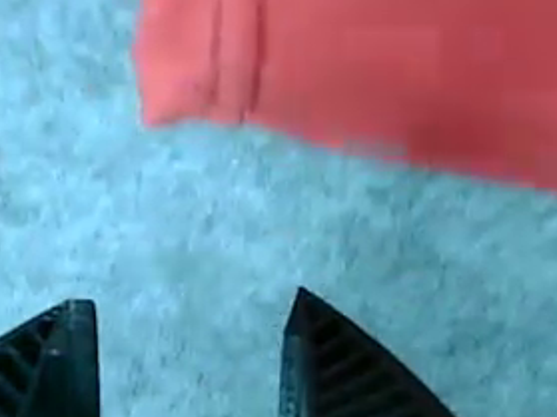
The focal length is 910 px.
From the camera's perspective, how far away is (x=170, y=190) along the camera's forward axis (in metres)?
0.169

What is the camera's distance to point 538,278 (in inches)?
7.39

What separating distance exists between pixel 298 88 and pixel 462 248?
0.156 ft

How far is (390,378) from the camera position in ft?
0.369

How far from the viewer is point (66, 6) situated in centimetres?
14.6

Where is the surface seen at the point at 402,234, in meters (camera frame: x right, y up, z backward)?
(0.023, -0.005, -0.179)

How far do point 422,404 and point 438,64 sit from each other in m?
0.069

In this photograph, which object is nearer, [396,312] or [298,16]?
[298,16]

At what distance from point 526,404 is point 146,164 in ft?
0.326

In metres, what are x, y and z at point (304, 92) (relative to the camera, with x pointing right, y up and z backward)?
(0.004, 0.020, -0.159)

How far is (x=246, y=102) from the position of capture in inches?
6.27

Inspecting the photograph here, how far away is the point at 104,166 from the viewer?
0.165 metres

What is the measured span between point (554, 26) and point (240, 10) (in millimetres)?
51

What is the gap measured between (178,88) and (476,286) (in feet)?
0.238

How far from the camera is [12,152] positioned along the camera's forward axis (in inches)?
6.37

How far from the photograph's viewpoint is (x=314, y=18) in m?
0.152

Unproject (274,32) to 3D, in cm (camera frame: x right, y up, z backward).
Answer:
(-0.1, 2.9, -15.3)

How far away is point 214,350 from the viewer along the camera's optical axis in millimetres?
192
